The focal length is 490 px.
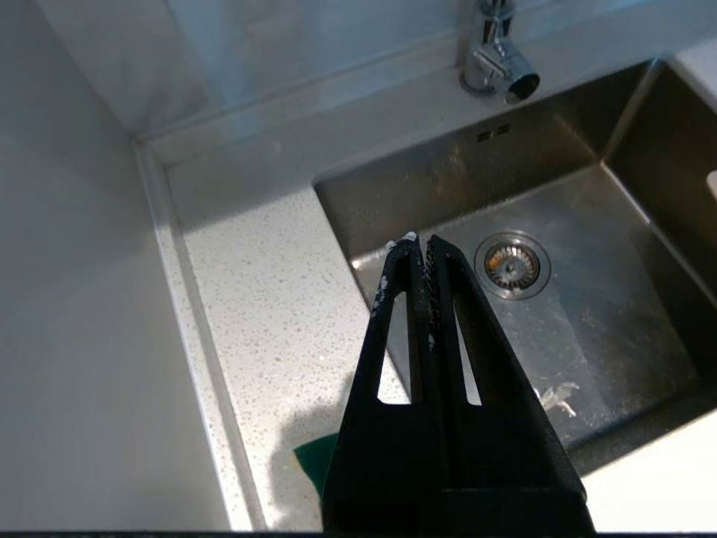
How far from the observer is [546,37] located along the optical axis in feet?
2.115

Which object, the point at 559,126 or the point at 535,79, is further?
the point at 559,126

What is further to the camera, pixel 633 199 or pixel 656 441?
pixel 633 199

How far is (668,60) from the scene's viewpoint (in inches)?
24.37

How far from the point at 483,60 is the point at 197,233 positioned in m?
0.382

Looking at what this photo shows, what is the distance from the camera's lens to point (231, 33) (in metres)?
0.499

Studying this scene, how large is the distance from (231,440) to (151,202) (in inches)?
10.53

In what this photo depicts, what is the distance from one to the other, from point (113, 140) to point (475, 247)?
51.6 cm

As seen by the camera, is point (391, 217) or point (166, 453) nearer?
point (166, 453)

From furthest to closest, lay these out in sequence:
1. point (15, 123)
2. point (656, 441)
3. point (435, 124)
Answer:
point (435, 124)
point (656, 441)
point (15, 123)

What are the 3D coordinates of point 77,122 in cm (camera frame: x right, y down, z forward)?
(-22.9, -11.8, 40.5)

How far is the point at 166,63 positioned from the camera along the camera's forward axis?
0.501 m

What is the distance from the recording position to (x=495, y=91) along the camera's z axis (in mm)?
608

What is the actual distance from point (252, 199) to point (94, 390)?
333 millimetres

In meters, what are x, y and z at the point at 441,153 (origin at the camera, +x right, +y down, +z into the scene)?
(0.105, -0.149, 0.627)

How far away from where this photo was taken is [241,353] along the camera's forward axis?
493mm

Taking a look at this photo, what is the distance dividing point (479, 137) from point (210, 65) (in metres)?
0.334

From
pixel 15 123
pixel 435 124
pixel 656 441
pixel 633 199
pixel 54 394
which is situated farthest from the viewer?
pixel 633 199

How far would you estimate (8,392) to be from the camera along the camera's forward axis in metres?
0.208

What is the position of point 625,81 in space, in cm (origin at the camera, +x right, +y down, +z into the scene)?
(36.1, -25.4, 64.6)

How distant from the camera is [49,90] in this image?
375 millimetres

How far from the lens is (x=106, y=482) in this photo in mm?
250

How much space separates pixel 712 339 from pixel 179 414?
0.698 meters
